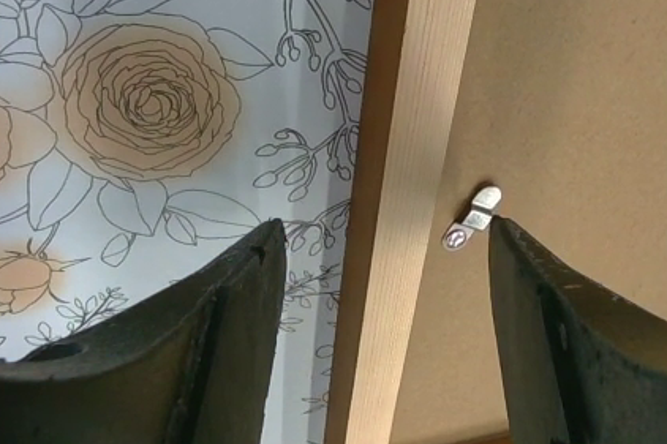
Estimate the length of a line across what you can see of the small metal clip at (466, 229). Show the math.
Real size ≈ 2.3 cm
Opposite edges: (449, 251), (498, 189)
Size in pixels = √((498 - 449)² + (251 - 189)²) = 79 px
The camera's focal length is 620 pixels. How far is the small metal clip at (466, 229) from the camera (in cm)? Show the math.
Distance = focal length × real size / size in pixels = 620 × 2.3 / 79 = 18.1 cm
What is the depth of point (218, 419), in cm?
9.2
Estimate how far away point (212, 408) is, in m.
0.089
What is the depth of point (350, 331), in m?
0.175
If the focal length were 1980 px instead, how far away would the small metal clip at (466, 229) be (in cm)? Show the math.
Distance = focal length × real size / size in pixels = 1980 × 2.3 / 79 = 57.6 cm
